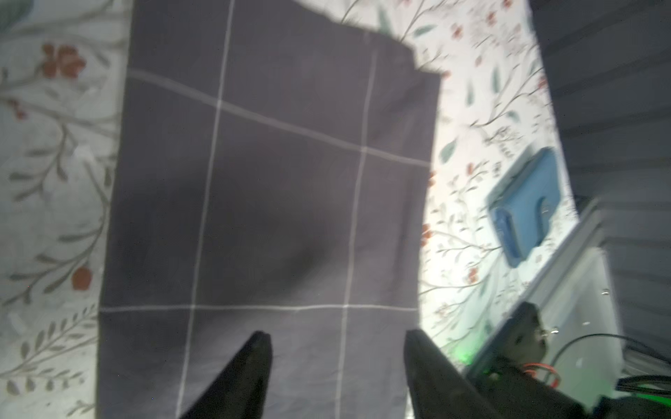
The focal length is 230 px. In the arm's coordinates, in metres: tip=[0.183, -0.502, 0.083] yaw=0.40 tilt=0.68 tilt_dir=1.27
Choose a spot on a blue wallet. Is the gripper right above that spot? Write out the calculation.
Blue wallet: pixel (522, 210)
Spot straight below the gripper: (289, 295)
Offset right in the image ≈ 0.224 m
Offset up in the image ≈ 0.052 m
Image right, in the arm's axes = (cos(yaw), sin(yaw)) = (cos(0.40), sin(0.40)) = (0.921, 0.389)
Image up, in the arm's axes = (-sin(yaw), cos(yaw)) = (-0.389, 0.921)
Move = offset right × image right + offset up × image up = 0.224 × (0.921, 0.389) + 0.052 × (-0.389, 0.921) = (0.186, 0.135) m
Goal = tip + move = (0.183, -0.502) + (0.186, 0.135) = (0.369, -0.367) m
Distance to move = √(0.186² + 0.135²) = 0.230 m
Lined up (within 0.02 m)? 0.230 ≥ 0.02, so no
